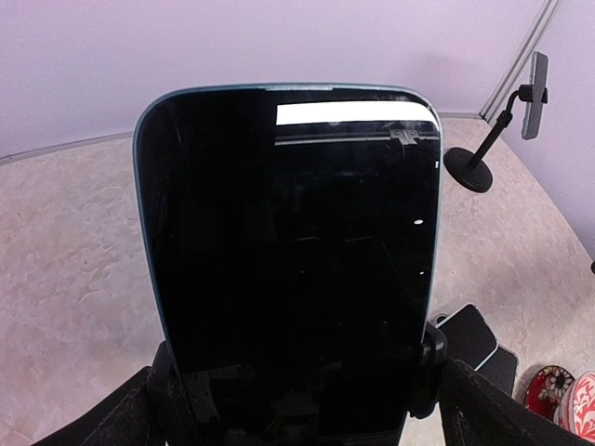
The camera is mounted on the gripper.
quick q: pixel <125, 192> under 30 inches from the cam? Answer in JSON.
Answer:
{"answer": true}
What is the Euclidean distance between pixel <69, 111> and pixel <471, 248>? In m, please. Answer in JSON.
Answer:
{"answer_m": 0.668}
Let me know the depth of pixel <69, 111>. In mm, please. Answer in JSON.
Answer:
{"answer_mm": 407}
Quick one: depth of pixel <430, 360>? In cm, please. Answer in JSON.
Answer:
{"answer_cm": 8.8}
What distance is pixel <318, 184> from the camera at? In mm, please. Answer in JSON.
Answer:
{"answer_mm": 73}
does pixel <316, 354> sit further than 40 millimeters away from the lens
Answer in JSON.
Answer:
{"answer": true}
